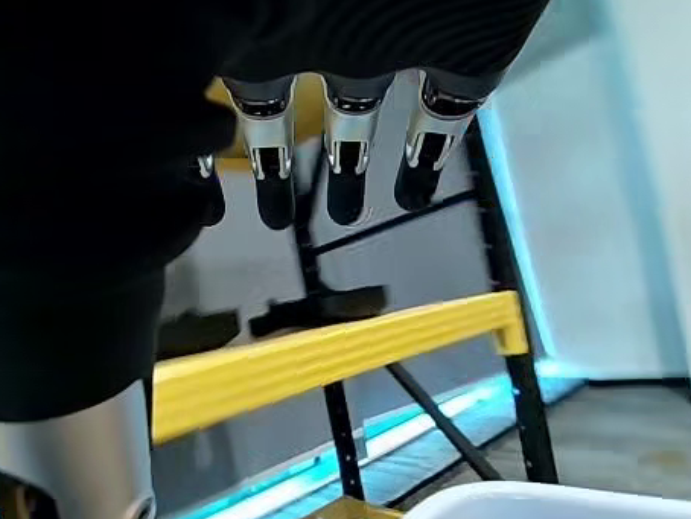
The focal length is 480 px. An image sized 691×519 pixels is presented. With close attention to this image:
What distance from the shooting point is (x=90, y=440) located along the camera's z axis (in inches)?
2.53

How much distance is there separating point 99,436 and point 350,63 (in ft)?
0.230

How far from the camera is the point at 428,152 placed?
174 mm

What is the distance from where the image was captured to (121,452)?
6.8 cm

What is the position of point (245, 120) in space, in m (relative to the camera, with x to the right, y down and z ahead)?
(-0.031, -0.042, 0.151)

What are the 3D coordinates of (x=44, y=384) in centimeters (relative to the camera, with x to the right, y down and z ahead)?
(-3.8, 1.6, 5.8)

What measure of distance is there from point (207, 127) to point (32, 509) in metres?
0.059

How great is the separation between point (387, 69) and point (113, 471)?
79mm

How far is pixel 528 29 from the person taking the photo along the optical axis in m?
0.085

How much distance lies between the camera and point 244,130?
0.159 meters

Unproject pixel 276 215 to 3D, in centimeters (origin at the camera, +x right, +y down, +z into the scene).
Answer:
(-3.0, -1.9, 20.7)

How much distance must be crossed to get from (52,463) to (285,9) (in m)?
0.067

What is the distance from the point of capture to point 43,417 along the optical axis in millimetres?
60

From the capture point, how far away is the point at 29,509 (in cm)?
6.4

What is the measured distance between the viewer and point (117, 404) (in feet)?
0.216

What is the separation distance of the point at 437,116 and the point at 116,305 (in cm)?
12.2

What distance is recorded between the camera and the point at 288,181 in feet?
0.617
